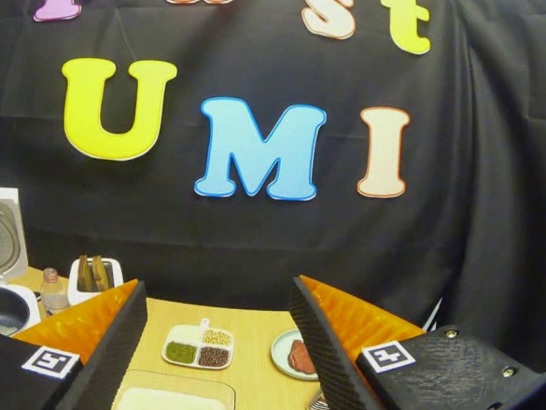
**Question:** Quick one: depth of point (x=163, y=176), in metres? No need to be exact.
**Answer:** Roughly 0.76m from the viewpoint.

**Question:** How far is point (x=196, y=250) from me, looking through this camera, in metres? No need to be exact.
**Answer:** Estimated at 0.85m.

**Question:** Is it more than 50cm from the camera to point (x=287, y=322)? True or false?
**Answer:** True.

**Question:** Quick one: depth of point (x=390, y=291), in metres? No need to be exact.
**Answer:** About 1.01m.

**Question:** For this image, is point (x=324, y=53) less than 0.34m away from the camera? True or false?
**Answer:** False.

